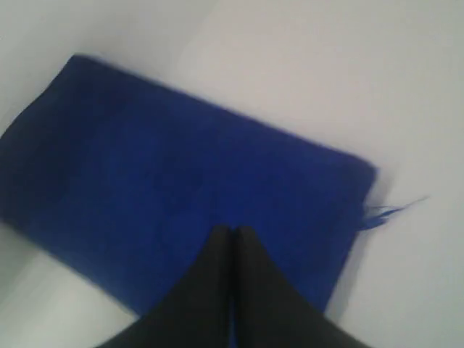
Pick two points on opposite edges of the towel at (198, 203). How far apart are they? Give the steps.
Physical size ≈ 14.7 cm
Endpoints: (166, 290), (234, 111)
Size in pixels = √((234 − 166)² + (290 − 111)²) = 191 px
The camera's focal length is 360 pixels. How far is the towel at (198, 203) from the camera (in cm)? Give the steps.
Depth = focal length × physical size / size in pixels = 360 × 14.7 / 191 = 27.7 cm
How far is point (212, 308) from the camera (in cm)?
7.1
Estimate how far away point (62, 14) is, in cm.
38.6
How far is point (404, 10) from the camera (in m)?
0.313
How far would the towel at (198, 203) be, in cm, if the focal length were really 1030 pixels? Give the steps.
Depth = focal length × physical size / size in pixels = 1030 × 14.7 / 191 = 79.3 cm
